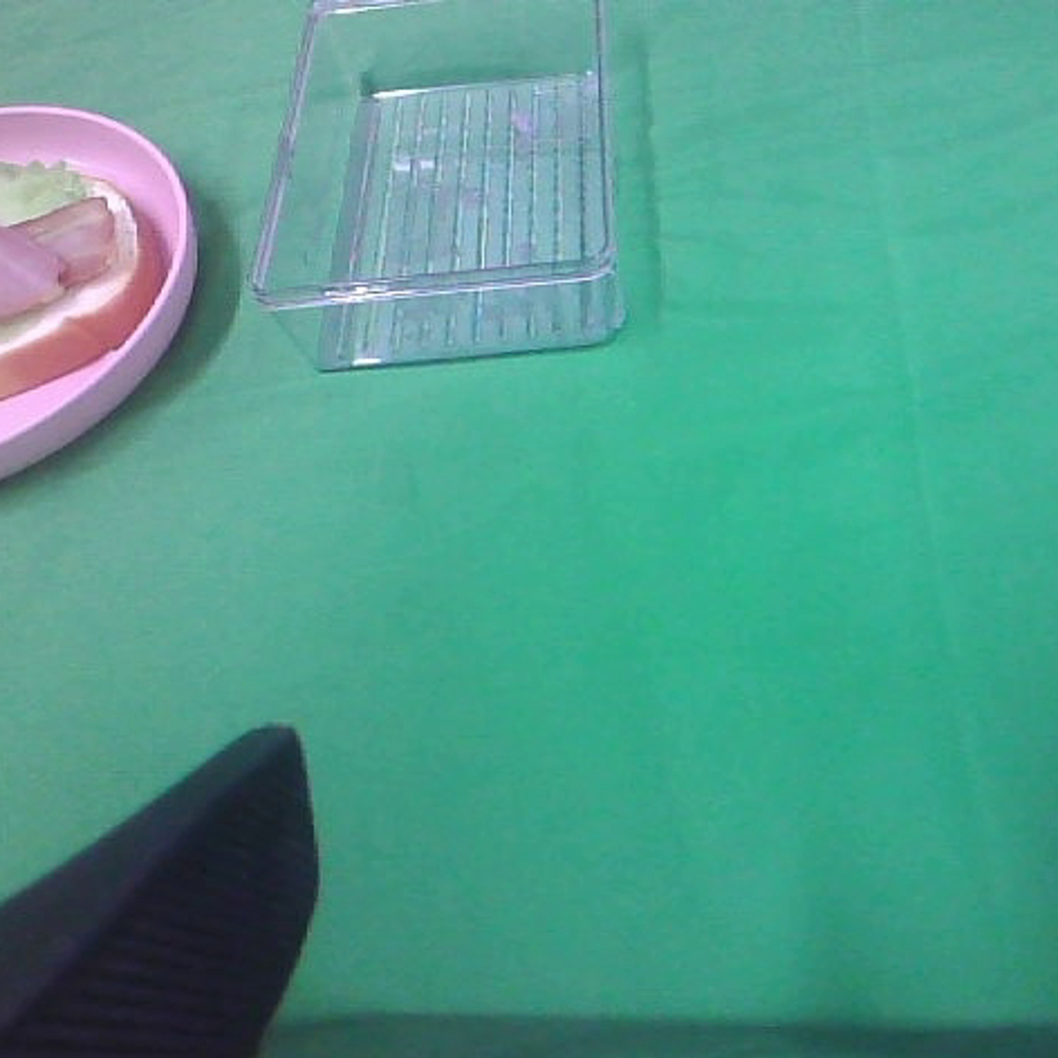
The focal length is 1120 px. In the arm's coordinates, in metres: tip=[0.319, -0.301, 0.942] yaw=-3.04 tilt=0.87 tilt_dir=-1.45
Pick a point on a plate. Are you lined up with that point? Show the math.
Plate: pixel (7, 435)
Going straight down, the gripper lands at: (669, 988)
Error right in the picture ~ -0.232 m
Error up in the picture ~ 0.181 m
Picture right, in the arm's axes = (cos(yaw), sin(yaw)) = (cos(-3.04), sin(-3.04)) = (-0.995, -0.101)
Picture up, in the arm's axes = (-sin(yaw), cos(yaw)) = (0.101, -0.995)
Move = error right * picture right + error up * picture up = -0.232 * (-0.995, -0.101) + 0.181 * (0.101, -0.995) = (0.249, -0.157) m
Goal = tip + move = (0.319, -0.301) + (0.249, -0.157) = (0.568, -0.458) m
Length of the move = sqrt(0.249**2 + (-0.157)**2) = 0.294 m
Lined up (within 0.02 m)? 0.294 >= 0.02, so no
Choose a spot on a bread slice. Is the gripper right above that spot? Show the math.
Bread slice: pixel (32, 348)
Going straight down, the gripper lands at: (669, 988)
Error right in the picture ~ -0.243 m
Error up in the picture ~ 0.231 m
Picture right, in the arm's axes = (cos(yaw), sin(yaw)) = (cos(-3.04), sin(-3.04)) = (-0.995, -0.101)
Picture up, in the arm's axes = (-sin(yaw), cos(yaw)) = (0.101, -0.995)
Move = error right * picture right + error up * picture up = -0.243 * (-0.995, -0.101) + 0.231 * (0.101, -0.995) = (0.265, -0.205) m
Goal = tip + move = (0.319, -0.301) + (0.265, -0.205) = (0.584, -0.506) m
Length of the move = sqrt(0.265**2 + (-0.205)**2) = 0.335 m
Lined up (within 0.02 m)? 0.335 >= 0.02, so no
